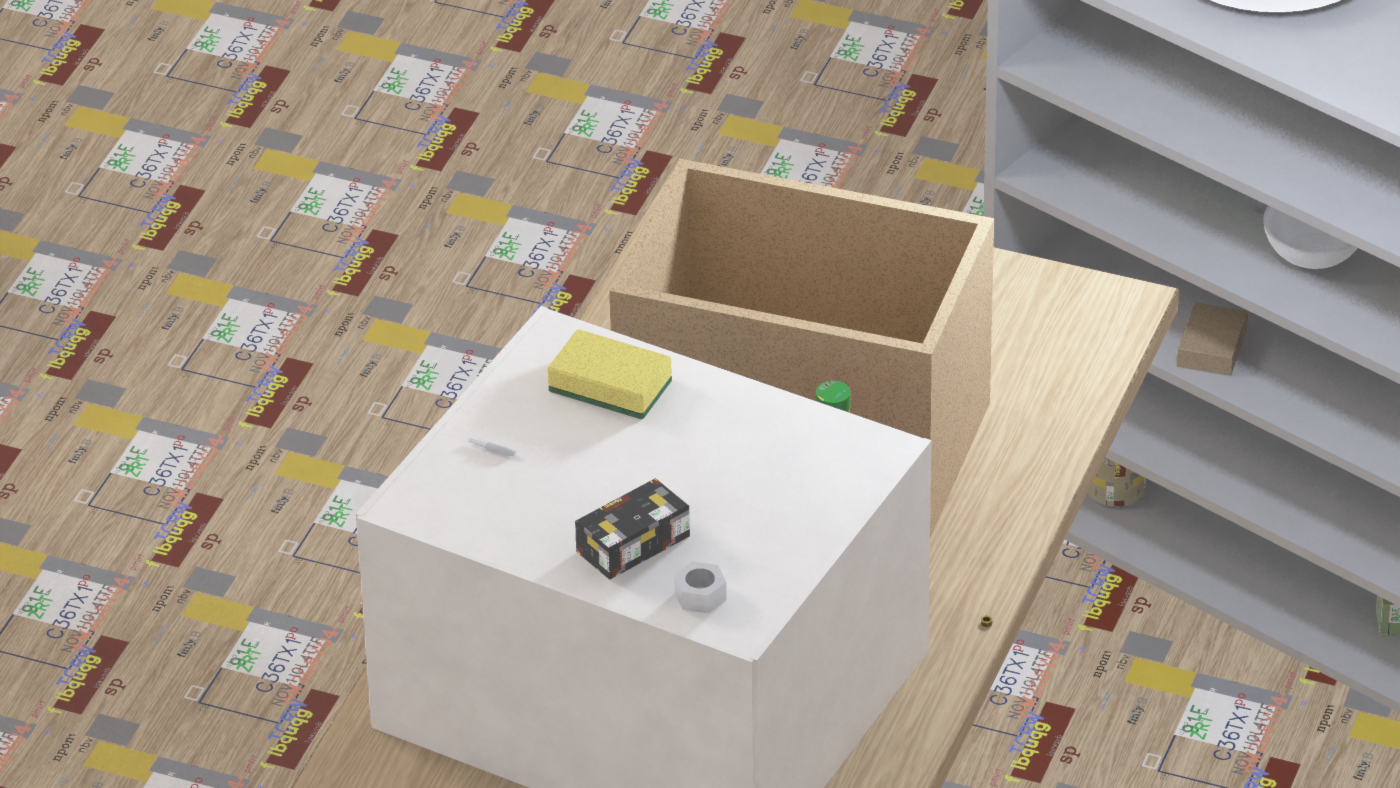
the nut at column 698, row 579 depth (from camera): 16 feet
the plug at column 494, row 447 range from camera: 16 feet
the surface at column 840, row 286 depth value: 18 feet
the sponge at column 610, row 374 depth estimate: 17 feet
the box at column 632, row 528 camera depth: 16 feet
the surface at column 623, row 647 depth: 16 feet
